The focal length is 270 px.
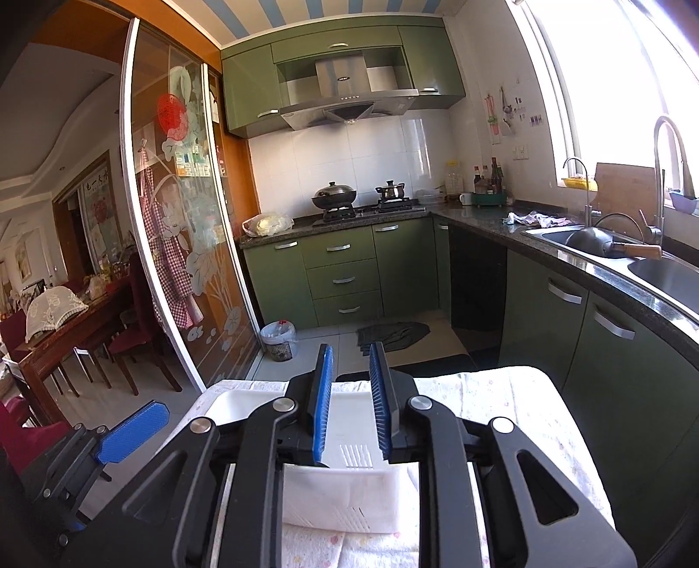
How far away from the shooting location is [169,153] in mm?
985

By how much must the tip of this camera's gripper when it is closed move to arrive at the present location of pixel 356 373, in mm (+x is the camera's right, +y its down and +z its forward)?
(55, 464, 1409)

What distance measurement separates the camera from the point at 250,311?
69.95 inches

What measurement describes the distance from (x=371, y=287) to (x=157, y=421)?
173.9cm

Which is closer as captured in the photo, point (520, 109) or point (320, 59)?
point (520, 109)

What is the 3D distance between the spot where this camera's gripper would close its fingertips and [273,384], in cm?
35.7

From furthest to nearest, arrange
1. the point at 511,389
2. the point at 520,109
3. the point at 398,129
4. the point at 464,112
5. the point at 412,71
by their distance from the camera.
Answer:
the point at 398,129 → the point at 464,112 → the point at 412,71 → the point at 520,109 → the point at 511,389

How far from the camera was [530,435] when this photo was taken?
0.236 meters

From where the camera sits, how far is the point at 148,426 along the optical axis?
4.41 inches

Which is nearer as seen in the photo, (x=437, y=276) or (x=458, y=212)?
(x=458, y=212)

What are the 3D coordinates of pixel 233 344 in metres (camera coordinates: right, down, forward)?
(-0.675, 0.334, 1.485)

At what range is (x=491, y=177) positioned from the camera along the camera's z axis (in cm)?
148.0

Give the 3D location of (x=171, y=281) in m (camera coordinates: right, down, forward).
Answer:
(-0.770, -0.032, 1.001)

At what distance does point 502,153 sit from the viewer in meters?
1.400

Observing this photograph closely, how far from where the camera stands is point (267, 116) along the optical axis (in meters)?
1.547

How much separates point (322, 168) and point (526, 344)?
192.9 centimetres

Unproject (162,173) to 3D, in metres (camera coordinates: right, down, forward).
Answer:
(-0.852, -0.529, 0.943)

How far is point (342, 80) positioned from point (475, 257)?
1.554 m

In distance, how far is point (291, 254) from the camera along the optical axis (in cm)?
173.5

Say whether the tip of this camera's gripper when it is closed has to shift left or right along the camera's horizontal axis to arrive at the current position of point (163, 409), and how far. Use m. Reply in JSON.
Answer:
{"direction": "left", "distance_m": 0.115}

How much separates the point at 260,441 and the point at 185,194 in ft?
4.762

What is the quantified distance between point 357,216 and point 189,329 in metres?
1.283

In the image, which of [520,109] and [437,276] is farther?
[437,276]

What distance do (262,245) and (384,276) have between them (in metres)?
0.838

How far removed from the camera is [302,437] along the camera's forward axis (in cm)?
7.1

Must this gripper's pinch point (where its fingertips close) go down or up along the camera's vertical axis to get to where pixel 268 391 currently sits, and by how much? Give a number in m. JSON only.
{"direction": "down", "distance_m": 0.134}

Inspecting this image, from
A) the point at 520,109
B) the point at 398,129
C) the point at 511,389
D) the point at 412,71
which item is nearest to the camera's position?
the point at 511,389
